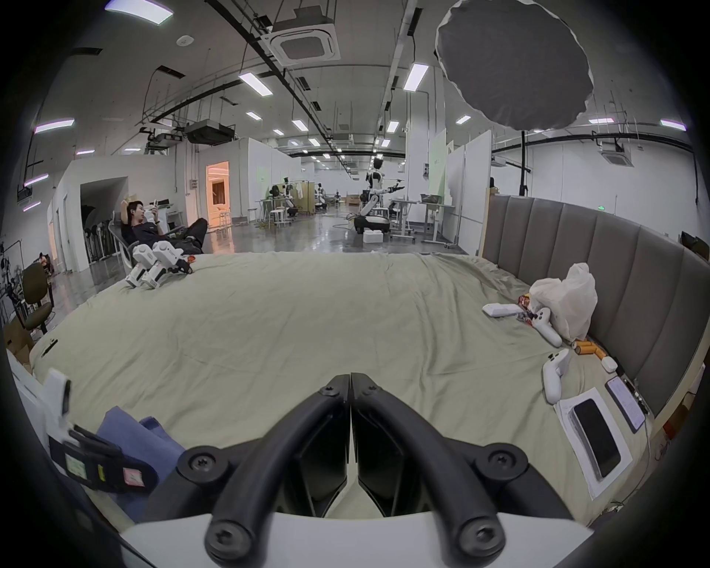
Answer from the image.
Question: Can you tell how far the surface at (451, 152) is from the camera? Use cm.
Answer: Around 317.6 cm.

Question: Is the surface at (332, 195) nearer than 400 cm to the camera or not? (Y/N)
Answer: N.

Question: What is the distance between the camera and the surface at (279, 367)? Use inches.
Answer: Around 13.2 in.

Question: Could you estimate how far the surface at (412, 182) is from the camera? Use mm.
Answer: Around 5186 mm.

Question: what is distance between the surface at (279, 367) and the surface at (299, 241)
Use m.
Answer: Around 3.635 m.

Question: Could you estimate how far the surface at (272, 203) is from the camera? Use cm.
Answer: Around 573.2 cm.

